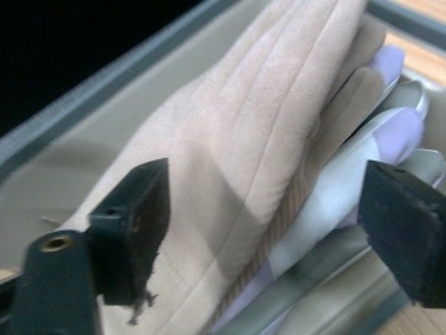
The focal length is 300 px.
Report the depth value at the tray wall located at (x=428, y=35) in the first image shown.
roughly 14.3 cm
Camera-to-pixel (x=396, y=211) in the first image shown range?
roughly 7.8 cm
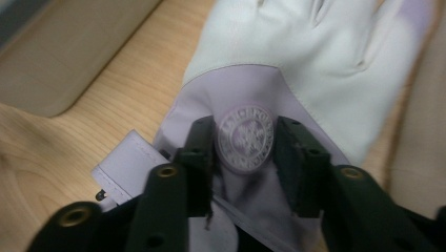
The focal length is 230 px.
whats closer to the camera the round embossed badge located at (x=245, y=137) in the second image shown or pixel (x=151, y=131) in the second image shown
the round embossed badge located at (x=245, y=137) in the second image shown
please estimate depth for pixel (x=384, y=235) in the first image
roughly 8.3 cm
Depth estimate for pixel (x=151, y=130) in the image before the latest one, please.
roughly 15.6 cm
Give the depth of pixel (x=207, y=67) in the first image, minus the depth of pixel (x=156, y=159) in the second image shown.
12.7 cm
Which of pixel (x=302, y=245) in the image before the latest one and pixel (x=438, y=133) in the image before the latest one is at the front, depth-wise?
pixel (x=302, y=245) in the image before the latest one
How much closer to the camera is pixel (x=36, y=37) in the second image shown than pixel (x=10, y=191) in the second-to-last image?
3.6 cm
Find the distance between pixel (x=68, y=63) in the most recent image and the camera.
roughly 19.2 cm
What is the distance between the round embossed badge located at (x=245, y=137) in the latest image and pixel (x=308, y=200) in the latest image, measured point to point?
roughly 3.7 cm
